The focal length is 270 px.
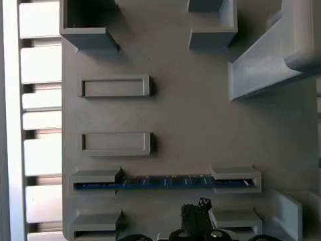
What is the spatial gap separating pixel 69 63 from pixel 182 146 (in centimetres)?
11.9

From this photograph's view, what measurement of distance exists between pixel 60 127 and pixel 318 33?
207 mm

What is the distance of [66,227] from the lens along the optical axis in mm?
227

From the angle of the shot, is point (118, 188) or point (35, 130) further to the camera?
point (35, 130)

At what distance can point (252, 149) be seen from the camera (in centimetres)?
22.1

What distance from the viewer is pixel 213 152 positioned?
0.222 meters

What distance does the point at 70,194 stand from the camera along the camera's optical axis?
0.203m

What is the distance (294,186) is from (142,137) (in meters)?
0.135

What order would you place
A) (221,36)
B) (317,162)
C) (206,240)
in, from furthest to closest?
(317,162) → (221,36) → (206,240)

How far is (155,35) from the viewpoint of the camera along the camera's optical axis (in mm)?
223

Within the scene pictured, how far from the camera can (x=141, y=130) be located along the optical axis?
0.223 meters

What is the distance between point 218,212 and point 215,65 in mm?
122

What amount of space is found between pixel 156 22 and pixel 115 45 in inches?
1.58

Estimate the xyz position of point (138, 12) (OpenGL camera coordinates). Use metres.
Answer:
(-0.018, 0.092, -0.224)

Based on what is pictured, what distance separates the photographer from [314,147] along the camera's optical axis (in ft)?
0.718

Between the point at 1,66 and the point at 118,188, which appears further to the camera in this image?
the point at 1,66

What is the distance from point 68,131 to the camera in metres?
0.226

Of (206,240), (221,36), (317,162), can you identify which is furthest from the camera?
(317,162)

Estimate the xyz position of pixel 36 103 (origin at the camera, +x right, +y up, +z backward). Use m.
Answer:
(-0.107, 0.015, -0.235)

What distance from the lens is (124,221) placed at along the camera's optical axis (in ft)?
0.738

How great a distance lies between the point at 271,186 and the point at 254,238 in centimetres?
12.0

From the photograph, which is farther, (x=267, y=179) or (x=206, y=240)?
(x=267, y=179)

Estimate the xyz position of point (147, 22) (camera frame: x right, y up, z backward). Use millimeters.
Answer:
(-11, 83, -224)
